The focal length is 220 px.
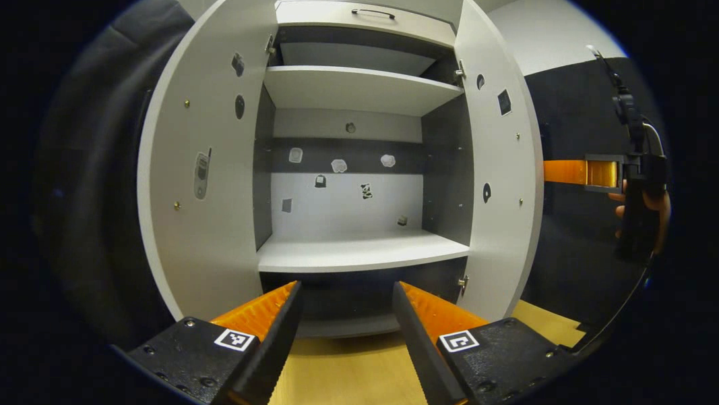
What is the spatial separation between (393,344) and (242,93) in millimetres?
692

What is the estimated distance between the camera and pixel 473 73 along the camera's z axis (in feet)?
1.199

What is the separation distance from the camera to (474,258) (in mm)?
411

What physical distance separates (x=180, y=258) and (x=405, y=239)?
51.2 centimetres

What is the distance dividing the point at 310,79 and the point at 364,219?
48.2 centimetres

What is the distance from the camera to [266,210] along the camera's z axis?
52.7cm

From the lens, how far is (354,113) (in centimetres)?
63.5

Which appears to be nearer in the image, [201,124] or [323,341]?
[201,124]

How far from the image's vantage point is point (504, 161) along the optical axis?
13.11 inches

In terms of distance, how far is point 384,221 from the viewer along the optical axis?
0.696 m

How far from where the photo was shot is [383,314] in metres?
0.452

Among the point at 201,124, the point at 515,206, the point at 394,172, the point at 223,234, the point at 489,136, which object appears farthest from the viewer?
the point at 394,172

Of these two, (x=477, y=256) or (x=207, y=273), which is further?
(x=477, y=256)

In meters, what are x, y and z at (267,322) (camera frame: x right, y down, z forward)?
(-0.046, 0.071, 0.087)

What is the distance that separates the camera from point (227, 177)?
0.229 metres

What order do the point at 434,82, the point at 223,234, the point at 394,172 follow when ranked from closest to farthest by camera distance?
1. the point at 223,234
2. the point at 434,82
3. the point at 394,172

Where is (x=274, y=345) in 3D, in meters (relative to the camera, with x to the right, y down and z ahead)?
(-0.037, 0.075, 0.072)

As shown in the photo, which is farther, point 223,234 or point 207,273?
point 223,234

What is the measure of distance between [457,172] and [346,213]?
354mm

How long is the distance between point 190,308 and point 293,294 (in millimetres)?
102

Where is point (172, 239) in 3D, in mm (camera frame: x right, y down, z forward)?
(-138, 35, 114)

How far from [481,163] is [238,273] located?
49.4cm

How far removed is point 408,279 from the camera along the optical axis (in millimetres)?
634
